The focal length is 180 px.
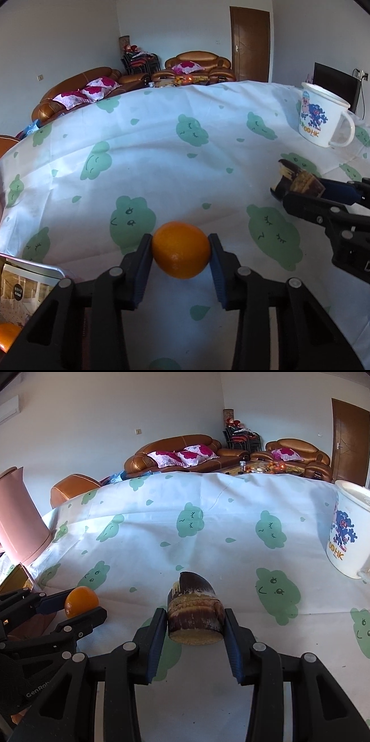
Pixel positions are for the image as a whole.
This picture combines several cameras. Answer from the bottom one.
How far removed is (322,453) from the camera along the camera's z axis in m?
2.053

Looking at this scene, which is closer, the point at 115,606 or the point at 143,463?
the point at 115,606

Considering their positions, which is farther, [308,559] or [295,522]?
[295,522]

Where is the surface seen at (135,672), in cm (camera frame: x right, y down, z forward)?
(-2.3, 5.0, 6.3)

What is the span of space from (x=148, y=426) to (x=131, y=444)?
0.456 meters

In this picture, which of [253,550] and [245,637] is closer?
[245,637]

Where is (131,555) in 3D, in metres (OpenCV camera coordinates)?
(-0.072, -0.003, 0.229)

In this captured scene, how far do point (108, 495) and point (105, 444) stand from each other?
244.1 cm

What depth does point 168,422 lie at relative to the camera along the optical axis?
2.432 metres

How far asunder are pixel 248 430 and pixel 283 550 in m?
4.034

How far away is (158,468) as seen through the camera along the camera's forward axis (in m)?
2.016

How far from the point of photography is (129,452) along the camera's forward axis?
7.454 feet

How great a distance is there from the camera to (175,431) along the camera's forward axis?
8.549 feet

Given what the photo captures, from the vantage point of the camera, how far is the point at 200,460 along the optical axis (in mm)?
2334

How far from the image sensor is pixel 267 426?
8.932 feet

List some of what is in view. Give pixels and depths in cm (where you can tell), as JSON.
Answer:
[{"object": "orange", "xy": [80, 601], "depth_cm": 14.0}, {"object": "white printed mug", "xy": [361, 531]}, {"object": "pink kettle", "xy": [14, 519]}]

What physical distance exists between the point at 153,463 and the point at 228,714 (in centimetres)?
251.6

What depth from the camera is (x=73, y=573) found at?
0.223 m
